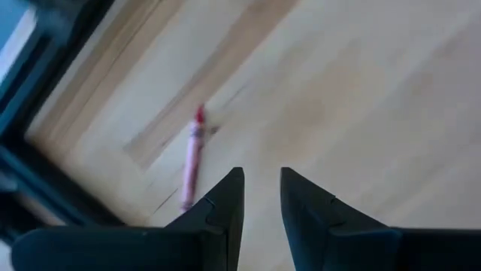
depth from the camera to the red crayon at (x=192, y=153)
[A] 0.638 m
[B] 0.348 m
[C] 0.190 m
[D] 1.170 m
C
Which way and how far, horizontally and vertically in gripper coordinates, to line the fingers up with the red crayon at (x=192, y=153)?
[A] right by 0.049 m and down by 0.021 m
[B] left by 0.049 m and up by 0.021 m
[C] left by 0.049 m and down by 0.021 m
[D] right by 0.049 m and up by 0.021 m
C
